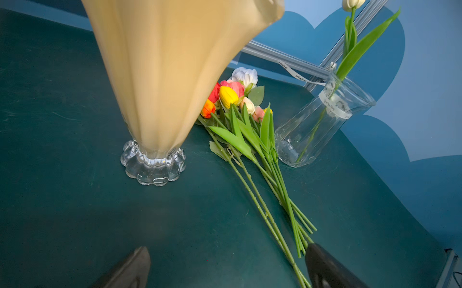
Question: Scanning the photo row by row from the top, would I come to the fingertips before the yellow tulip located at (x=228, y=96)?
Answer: No.

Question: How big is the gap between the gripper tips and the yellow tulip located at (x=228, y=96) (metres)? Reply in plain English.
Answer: About 0.271 m.

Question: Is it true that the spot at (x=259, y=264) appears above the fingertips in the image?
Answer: No.

